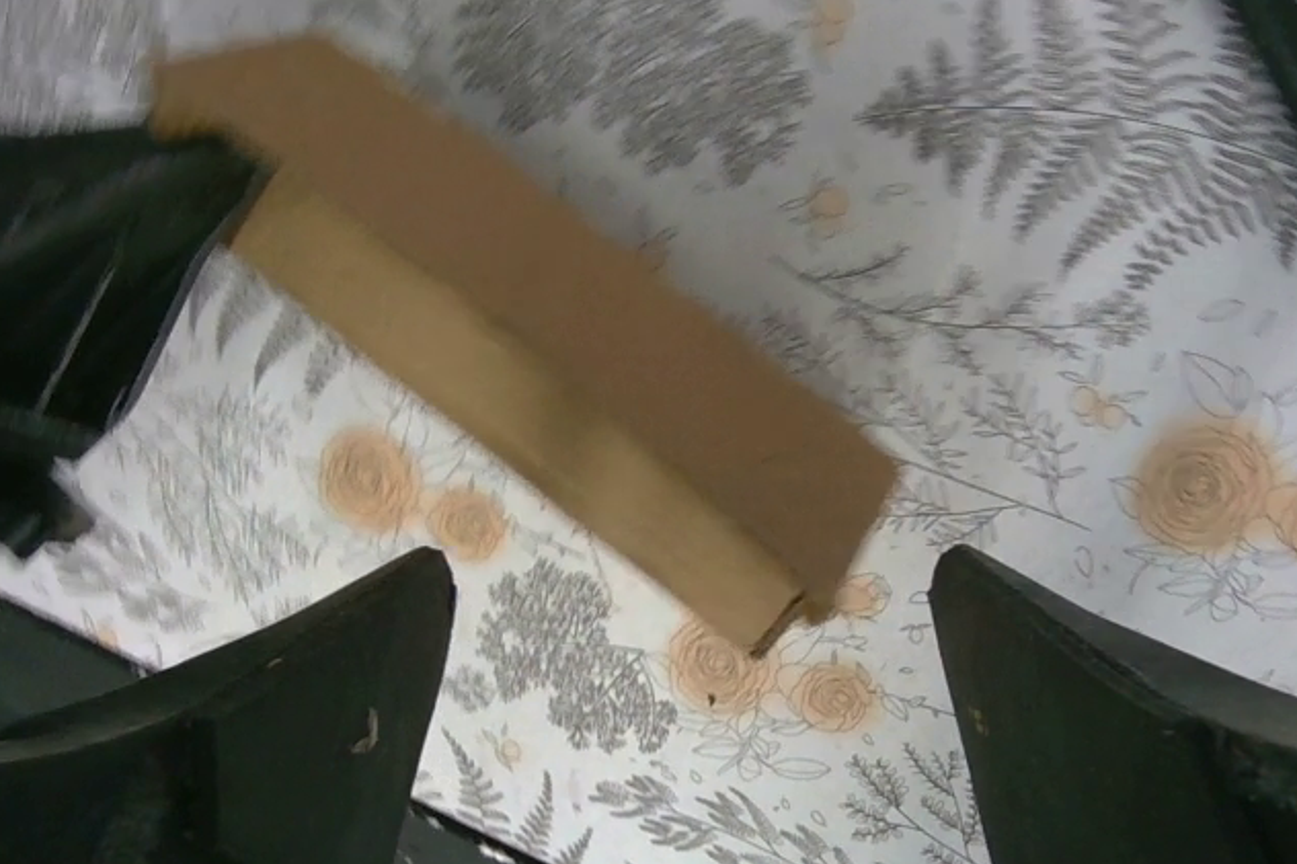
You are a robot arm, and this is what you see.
length estimate for the cardboard = 7.0 in
width of the cardboard = 2.3 in
range to the floral-patterned table cover = 11.1 in
